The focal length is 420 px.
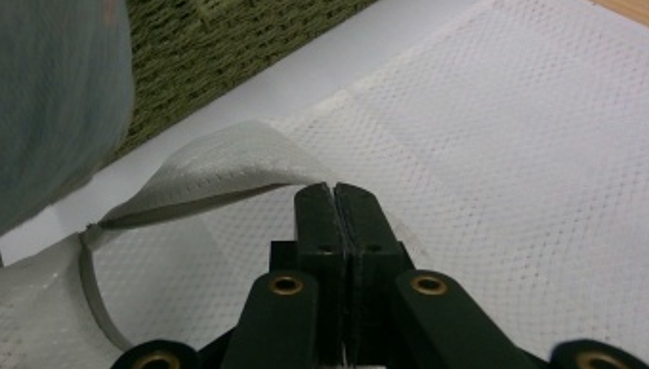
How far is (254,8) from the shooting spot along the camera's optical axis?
1.045ft

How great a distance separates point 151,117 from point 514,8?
313 mm

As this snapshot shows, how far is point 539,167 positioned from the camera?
0.281 m

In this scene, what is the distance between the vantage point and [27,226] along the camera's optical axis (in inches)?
12.09

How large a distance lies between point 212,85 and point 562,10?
0.954 ft

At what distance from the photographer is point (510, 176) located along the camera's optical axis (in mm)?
279

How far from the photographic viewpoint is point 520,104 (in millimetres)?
309

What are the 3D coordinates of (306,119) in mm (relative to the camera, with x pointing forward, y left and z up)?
(327, 15, 51)

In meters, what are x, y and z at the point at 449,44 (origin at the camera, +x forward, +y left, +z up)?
(0.349, -0.101, 0.114)

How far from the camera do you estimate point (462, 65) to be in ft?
1.099

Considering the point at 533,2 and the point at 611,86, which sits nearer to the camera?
the point at 611,86

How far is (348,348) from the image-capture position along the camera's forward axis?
8.4 cm

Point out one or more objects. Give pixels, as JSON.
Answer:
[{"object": "white mesh bag", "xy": [560, 136]}]

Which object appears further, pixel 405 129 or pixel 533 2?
pixel 533 2

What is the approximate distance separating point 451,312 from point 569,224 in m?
0.231

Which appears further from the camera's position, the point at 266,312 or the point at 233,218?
the point at 233,218

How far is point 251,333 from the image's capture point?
0.194 feet

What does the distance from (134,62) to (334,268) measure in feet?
0.888
